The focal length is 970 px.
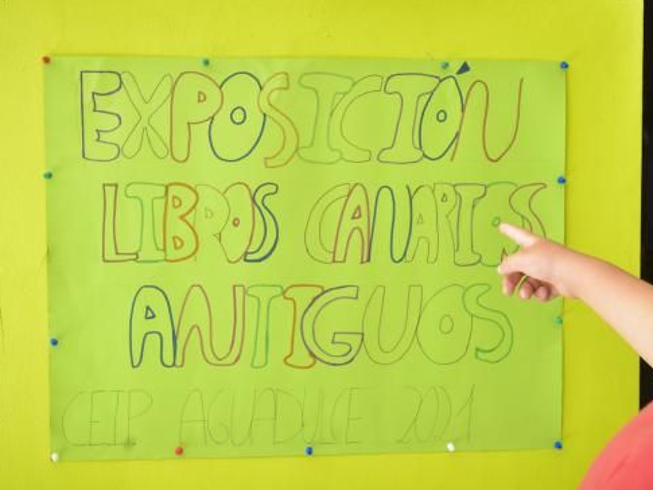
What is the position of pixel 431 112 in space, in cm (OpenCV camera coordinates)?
(14, -18, 129)

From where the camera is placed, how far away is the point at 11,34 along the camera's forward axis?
4.18 feet

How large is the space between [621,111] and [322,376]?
0.54 metres

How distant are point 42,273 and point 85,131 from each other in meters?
0.20

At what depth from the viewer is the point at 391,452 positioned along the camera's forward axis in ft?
4.37

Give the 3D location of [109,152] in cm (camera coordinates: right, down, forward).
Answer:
(-28, -12, 128)

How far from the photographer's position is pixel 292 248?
130cm

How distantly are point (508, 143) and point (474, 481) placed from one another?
468 millimetres

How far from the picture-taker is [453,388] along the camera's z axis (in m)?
1.33

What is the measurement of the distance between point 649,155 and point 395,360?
61cm

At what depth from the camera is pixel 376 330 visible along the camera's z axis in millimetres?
1317

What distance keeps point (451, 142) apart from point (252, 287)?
329mm

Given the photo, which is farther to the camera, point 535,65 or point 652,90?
point 652,90

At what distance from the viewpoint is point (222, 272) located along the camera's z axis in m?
1.30

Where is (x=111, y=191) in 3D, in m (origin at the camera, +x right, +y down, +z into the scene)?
(-0.28, -0.07, 1.29)

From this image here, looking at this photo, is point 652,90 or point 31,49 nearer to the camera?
point 31,49

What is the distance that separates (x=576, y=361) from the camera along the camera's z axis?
133 cm

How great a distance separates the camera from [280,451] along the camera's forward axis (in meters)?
1.32

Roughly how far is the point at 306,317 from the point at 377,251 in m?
0.13

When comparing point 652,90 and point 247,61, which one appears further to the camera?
point 652,90

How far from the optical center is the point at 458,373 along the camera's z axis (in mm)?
1324
